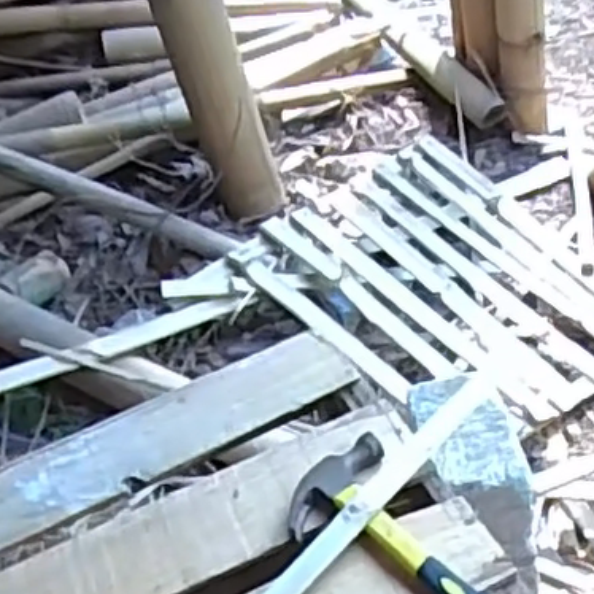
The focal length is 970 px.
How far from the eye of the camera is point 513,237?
4.506ft

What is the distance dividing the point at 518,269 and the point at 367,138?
45.1 centimetres

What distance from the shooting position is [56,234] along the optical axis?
5.157 ft

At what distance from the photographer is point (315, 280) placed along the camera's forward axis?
53.28 inches

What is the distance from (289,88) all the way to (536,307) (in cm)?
64.9

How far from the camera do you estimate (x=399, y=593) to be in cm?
64.4

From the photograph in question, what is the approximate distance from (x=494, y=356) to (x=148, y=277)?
544 millimetres

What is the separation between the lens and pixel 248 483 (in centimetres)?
75.5

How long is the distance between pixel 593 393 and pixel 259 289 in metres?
0.467

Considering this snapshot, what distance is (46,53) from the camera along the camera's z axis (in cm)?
203.5

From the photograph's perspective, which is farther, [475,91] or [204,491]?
[475,91]

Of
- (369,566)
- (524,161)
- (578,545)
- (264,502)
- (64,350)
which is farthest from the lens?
(524,161)

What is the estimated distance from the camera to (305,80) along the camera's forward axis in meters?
1.752

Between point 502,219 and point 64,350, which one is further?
point 502,219

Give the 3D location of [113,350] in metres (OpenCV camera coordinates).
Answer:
(-0.230, 0.069, 1.257)

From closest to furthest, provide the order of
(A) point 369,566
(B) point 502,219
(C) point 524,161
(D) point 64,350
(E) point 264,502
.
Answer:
(A) point 369,566
(E) point 264,502
(D) point 64,350
(B) point 502,219
(C) point 524,161

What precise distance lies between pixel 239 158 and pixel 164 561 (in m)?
0.864

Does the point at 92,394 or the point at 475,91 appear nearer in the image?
the point at 92,394

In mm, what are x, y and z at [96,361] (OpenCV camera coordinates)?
(-249, 82, 1243)

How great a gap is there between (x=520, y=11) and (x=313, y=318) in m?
0.568

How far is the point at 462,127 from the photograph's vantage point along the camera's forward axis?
157.2cm

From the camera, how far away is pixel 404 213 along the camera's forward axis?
141.5cm

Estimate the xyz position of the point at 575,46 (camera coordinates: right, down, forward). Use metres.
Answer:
(0.543, -0.487, 1.871)
